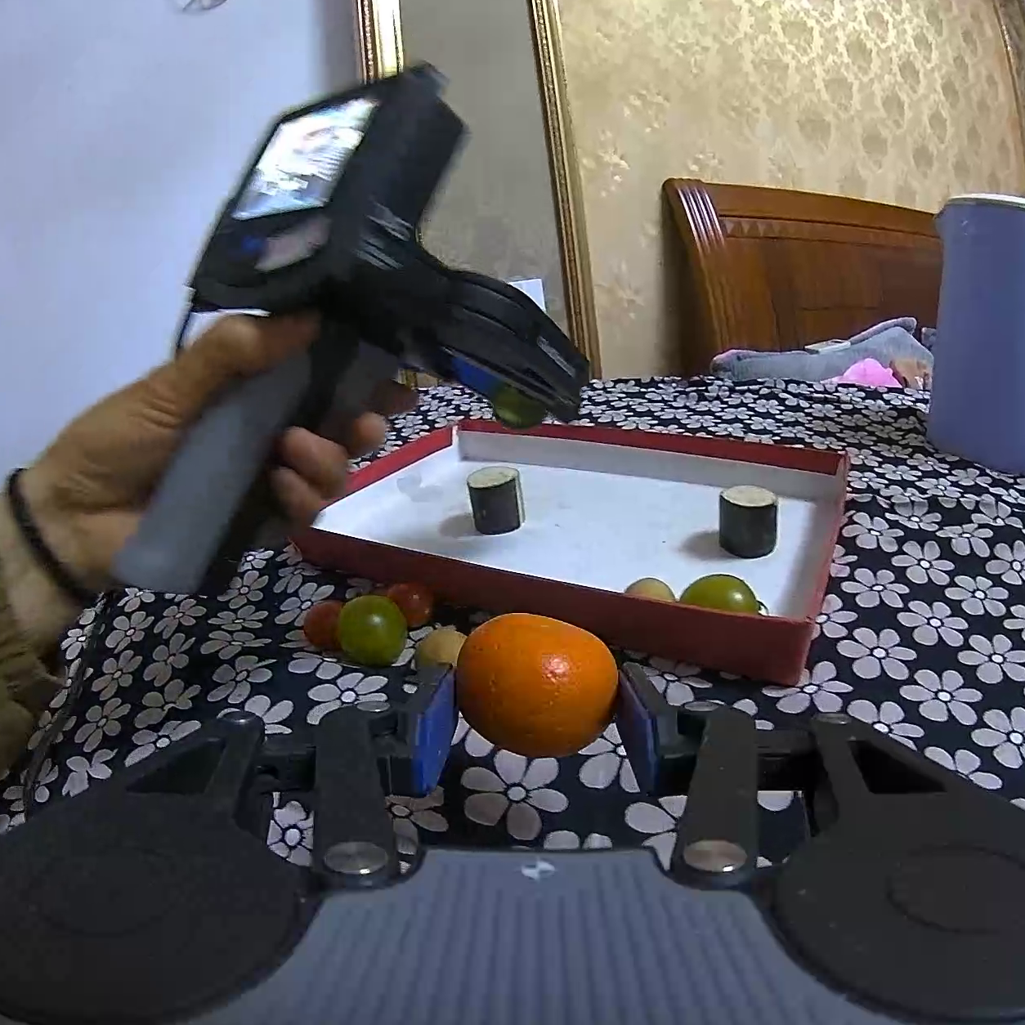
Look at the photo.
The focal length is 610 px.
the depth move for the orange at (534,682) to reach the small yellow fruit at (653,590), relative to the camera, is farther
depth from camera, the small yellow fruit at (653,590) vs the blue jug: closer
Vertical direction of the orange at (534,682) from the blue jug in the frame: down
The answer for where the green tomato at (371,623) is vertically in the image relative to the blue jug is down.
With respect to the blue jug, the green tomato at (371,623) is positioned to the left in the frame.
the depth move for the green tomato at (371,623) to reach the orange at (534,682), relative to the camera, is closer
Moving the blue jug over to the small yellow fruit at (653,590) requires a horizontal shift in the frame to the left.
